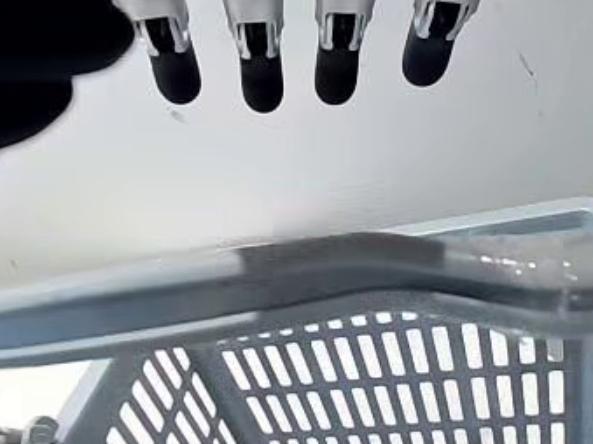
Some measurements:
Taking depth into account, pixel x=340, y=333 and pixel x=0, y=352 are 21.4cm apart.
The photo places pixel x=0, y=352 at a depth of 14.5cm.
distance from pixel x=553, y=275 to pixel x=116, y=383 is roughly 22.9cm
The distance from the camera to pixel x=146, y=175 is 66.1cm.
